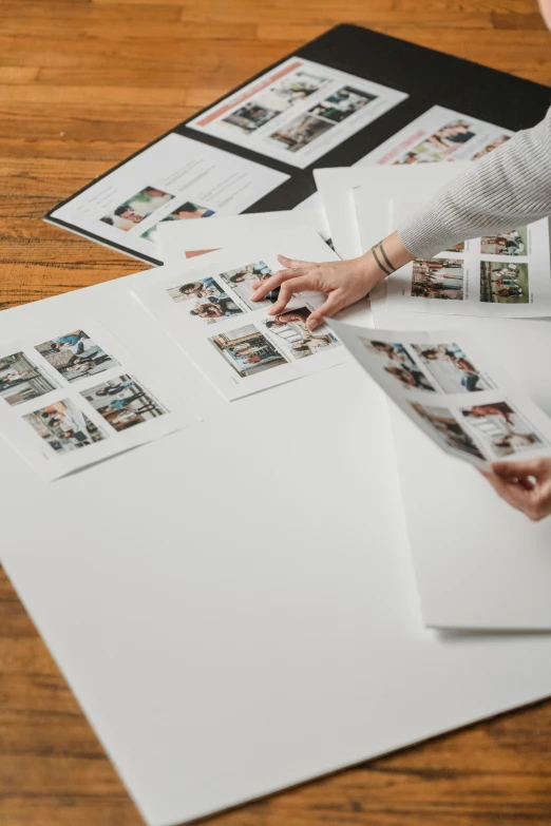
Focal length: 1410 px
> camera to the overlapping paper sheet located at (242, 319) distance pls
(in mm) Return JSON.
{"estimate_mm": 1485}
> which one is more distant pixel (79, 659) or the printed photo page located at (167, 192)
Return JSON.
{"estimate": "printed photo page located at (167, 192)"}
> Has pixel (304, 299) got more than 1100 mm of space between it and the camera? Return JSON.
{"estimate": true}
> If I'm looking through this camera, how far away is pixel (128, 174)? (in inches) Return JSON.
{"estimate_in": 67.4}
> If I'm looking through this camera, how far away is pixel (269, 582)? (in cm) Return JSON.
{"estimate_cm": 124.1}
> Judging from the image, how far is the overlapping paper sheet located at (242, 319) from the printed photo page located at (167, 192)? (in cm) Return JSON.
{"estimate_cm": 27.3}
